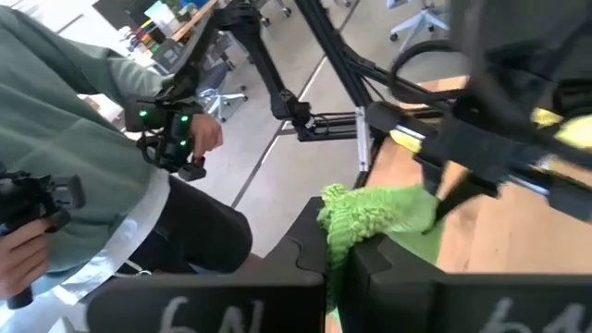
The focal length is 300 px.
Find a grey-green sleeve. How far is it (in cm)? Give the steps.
Position in the image: (93, 68)
Edge pixels: (68, 83), (84, 45)
Apparent size = √((84 − 68)² + (83 − 45)²) = 41 px
Physical size ≈ 9.4 cm
Distance from the camera = focal length × physical size / apparent size = 300 × 9.4 / 41 = 68.8 cm
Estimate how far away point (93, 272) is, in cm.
67.6
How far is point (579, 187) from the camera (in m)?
0.205
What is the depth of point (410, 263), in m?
0.063
